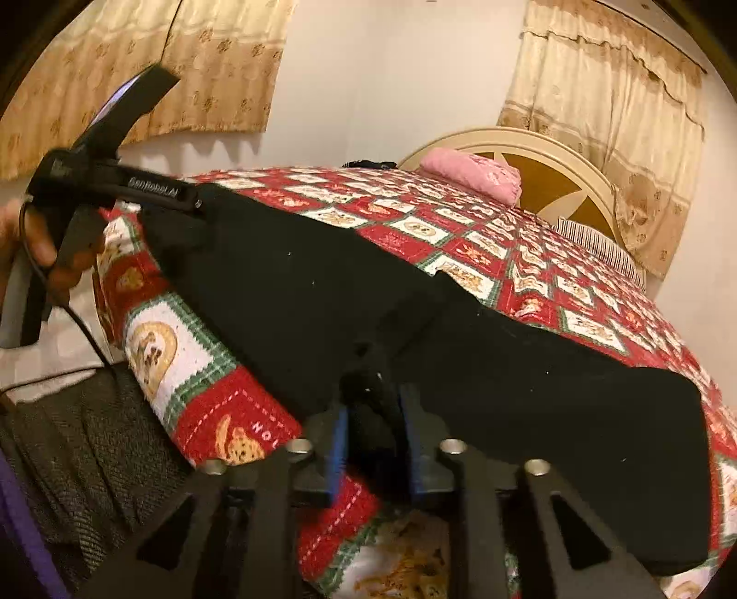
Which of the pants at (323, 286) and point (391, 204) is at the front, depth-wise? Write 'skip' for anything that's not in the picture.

pants at (323, 286)

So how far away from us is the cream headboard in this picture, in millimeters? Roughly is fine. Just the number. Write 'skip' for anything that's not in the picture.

1217

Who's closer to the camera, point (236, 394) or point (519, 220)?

point (236, 394)

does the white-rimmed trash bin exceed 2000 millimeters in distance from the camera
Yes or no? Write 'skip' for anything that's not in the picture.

skip

